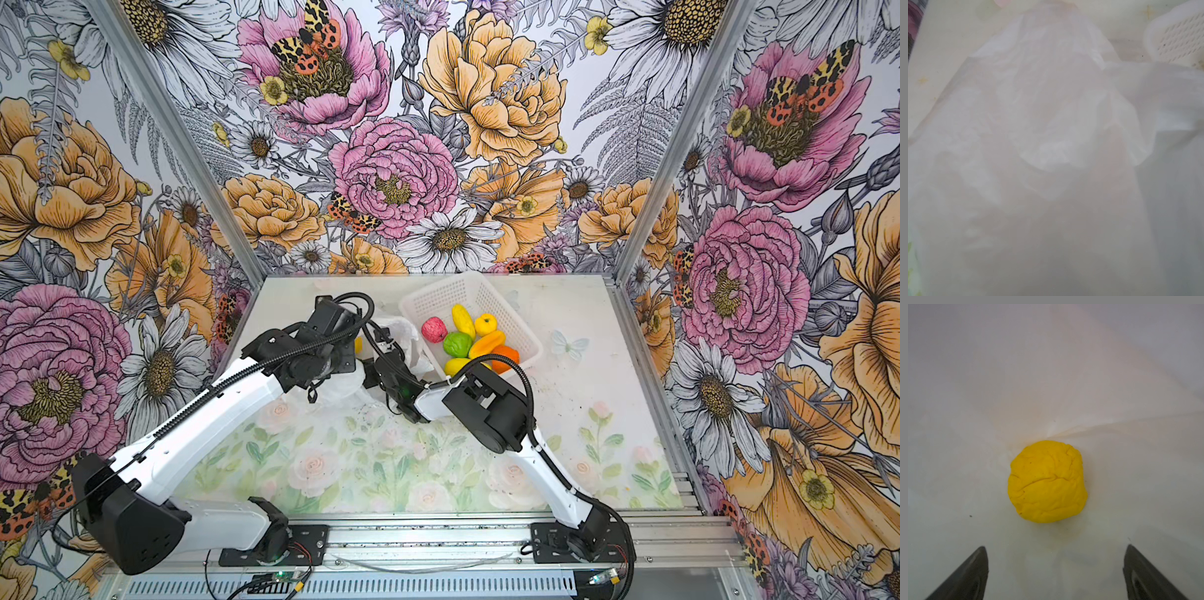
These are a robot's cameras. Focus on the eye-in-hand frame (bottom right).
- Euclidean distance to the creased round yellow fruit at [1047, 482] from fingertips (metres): 0.059
